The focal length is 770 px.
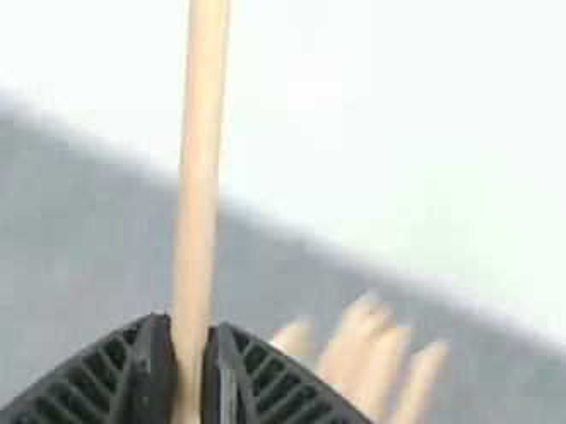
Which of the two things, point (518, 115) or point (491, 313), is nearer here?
point (518, 115)

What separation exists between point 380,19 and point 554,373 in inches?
10.52

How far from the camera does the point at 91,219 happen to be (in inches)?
17.79

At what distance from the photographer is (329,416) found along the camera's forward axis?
103 millimetres

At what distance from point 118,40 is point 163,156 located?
0.285ft

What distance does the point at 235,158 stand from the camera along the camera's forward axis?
0.535m

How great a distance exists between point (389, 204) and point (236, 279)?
12.4 centimetres

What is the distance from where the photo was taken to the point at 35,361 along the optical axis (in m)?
0.378

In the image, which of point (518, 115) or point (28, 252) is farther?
point (518, 115)

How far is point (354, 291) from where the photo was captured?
1.703 feet

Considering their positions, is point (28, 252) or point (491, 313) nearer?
point (28, 252)

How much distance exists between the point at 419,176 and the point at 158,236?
0.180 metres

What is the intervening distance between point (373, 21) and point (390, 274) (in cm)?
18.4

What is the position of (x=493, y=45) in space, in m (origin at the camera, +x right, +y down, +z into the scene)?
(0.123, -0.098, 0.456)

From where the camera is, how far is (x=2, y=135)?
0.472 metres

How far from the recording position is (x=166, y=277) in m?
0.443

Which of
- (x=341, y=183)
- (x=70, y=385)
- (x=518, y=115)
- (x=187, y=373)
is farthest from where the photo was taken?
(x=341, y=183)

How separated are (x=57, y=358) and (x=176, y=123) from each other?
0.201 metres

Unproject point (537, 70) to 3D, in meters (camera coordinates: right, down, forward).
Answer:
(0.150, -0.083, 0.459)

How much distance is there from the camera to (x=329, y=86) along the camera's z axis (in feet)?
1.611

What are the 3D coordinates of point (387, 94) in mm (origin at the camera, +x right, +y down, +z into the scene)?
(66, -74, 487)

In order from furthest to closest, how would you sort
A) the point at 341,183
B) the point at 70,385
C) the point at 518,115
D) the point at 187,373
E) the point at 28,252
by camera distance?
the point at 341,183, the point at 518,115, the point at 28,252, the point at 187,373, the point at 70,385

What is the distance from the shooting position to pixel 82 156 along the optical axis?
19.07 inches
